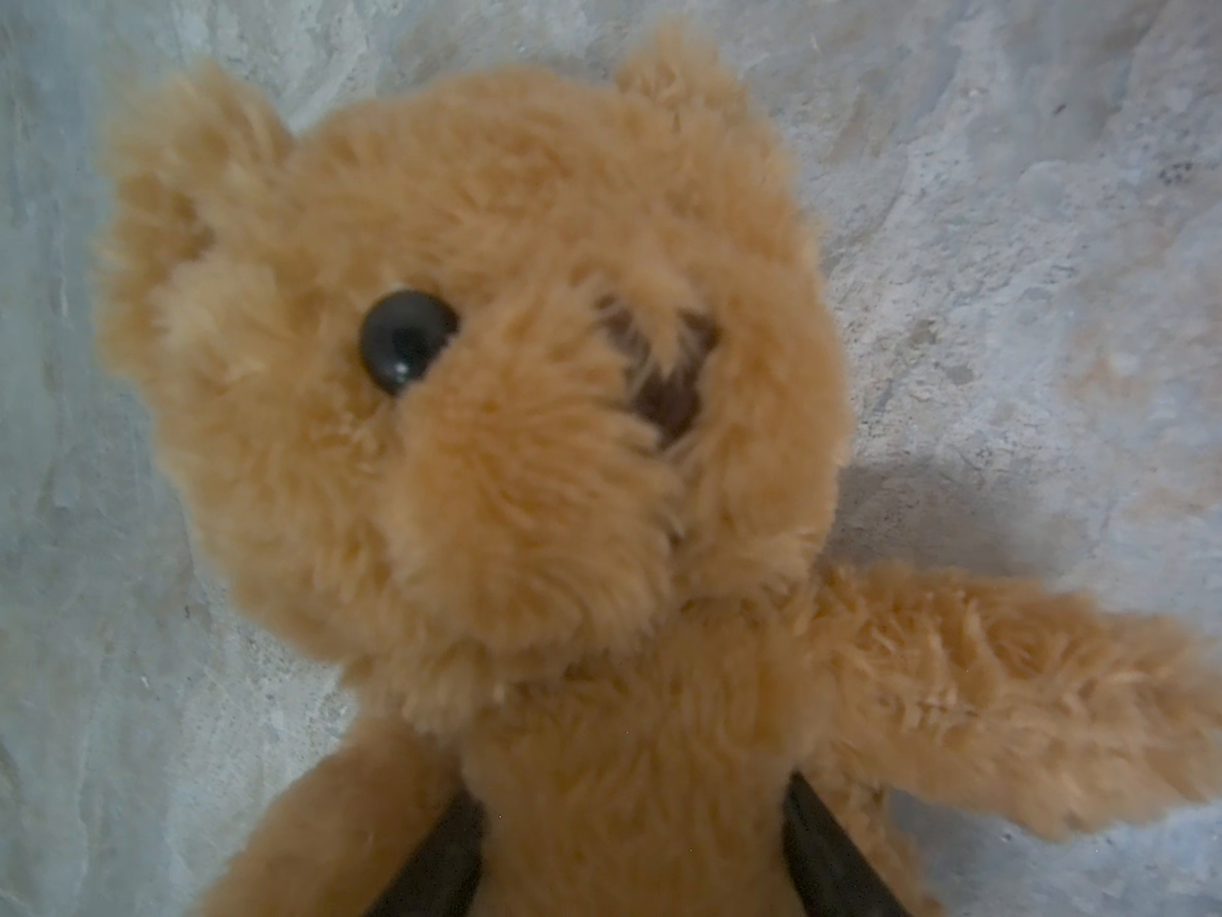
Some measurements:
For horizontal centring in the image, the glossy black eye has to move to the right.
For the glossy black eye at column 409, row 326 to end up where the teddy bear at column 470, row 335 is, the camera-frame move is 0.9 centimeters to the right, 0.1 centimeters down and 0.0 centimeters forward.
